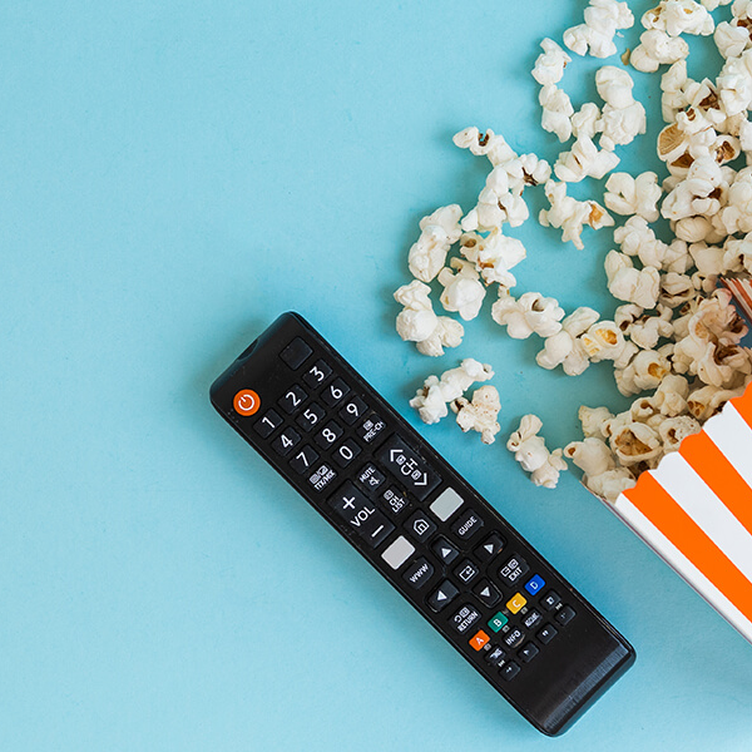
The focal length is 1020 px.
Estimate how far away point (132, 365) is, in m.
0.39
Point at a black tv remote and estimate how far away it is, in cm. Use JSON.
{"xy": [423, 524], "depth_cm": 36.6}
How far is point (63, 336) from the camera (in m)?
0.39
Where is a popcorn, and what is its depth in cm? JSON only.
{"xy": [448, 390], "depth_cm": 37.5}
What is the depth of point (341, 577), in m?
0.39
